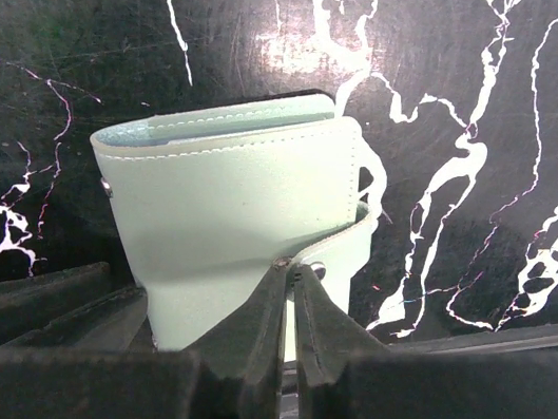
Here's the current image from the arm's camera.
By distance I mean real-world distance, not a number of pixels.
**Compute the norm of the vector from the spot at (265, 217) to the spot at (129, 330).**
6.0cm

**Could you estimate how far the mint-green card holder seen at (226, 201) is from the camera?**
14.5cm

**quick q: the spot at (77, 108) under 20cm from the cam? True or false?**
True

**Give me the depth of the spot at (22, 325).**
14.5cm

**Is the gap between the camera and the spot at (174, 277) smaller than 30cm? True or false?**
True

